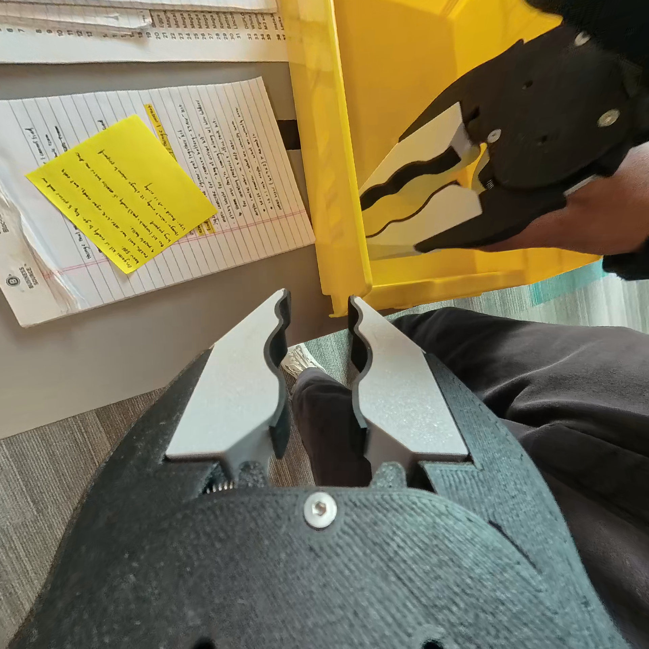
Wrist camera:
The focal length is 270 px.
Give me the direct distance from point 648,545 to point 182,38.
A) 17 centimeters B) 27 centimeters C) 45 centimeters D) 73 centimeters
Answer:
C
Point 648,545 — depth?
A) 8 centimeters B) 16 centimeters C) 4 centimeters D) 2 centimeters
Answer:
B
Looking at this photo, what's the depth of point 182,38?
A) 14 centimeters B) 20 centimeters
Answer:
B
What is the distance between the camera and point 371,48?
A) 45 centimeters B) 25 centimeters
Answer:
B
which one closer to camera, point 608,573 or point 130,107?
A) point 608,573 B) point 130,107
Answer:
A
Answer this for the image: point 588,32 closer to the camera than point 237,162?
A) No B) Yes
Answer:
B
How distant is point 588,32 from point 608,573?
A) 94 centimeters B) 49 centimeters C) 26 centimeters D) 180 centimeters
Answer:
C
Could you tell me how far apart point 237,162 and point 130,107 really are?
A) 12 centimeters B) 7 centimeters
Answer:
B
